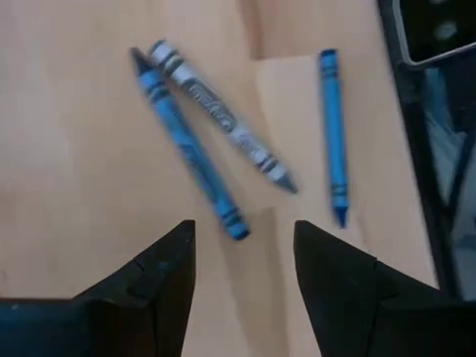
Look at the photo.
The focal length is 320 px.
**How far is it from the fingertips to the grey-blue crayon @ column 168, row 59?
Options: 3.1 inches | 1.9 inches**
3.1 inches

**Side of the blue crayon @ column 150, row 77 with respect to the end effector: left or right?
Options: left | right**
left

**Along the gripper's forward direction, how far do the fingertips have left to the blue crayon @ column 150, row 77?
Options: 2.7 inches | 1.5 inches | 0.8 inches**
1.5 inches

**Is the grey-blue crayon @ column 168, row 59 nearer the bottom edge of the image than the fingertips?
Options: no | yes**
no

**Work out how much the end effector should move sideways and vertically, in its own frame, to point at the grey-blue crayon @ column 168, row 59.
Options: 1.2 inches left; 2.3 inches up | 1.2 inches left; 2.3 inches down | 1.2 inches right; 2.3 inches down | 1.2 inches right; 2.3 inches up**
1.2 inches left; 2.3 inches up

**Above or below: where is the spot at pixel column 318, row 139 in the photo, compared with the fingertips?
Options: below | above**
above

